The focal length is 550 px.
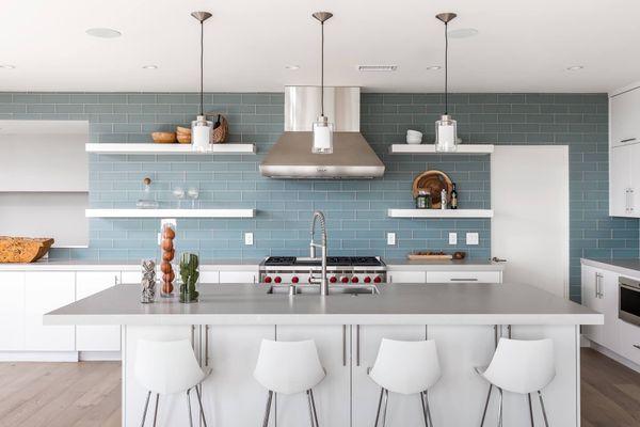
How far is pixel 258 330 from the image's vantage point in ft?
9.58

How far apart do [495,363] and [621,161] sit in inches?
132

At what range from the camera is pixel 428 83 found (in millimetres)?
4941

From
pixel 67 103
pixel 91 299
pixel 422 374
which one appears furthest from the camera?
pixel 67 103

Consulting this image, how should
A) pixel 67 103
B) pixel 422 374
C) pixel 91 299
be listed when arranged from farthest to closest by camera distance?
1. pixel 67 103
2. pixel 91 299
3. pixel 422 374

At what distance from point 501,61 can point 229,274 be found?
282 centimetres

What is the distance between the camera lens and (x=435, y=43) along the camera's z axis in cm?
374

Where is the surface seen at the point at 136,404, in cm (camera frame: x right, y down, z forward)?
(-97, 100, 291)

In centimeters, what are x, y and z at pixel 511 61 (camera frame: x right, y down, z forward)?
(145, -115, 420)

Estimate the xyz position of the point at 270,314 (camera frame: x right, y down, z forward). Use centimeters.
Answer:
(-24, 49, 271)

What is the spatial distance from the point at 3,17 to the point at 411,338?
117 inches

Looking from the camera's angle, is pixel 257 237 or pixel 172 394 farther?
pixel 257 237

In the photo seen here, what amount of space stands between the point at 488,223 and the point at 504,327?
258cm

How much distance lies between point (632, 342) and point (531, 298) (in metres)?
1.92

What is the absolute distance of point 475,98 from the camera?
5324 millimetres

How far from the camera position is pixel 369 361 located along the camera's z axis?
292cm

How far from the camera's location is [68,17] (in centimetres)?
325

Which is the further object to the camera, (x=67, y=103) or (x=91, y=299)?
(x=67, y=103)

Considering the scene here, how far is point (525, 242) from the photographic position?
5.39 metres

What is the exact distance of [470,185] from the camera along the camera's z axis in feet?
17.6

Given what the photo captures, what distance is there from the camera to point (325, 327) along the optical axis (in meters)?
2.91

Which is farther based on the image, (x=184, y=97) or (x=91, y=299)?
(x=184, y=97)

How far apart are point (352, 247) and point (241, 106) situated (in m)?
1.72
